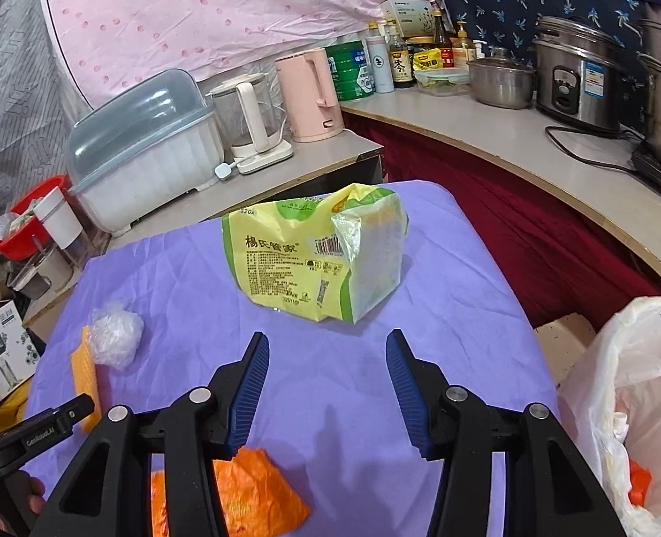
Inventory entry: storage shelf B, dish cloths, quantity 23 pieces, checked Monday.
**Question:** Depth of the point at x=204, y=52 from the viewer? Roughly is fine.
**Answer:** roughly 23 inches

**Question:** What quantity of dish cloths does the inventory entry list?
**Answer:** 23 pieces

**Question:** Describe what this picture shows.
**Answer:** Two black gripper jaws reach over a table with a purple cover that holds several items of packaging, with kitchen appliances and bottles on counters behind it.

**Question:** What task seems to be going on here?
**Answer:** Clearing packaging off a table

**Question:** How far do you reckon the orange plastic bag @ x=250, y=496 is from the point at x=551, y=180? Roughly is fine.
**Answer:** roughly 19 inches

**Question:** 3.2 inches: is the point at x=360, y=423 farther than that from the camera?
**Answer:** yes

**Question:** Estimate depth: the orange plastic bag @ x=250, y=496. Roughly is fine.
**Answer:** roughly 5 inches

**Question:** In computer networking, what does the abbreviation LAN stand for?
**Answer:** Local area network

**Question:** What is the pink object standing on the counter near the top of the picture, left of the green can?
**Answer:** It is a pink electric kettle.

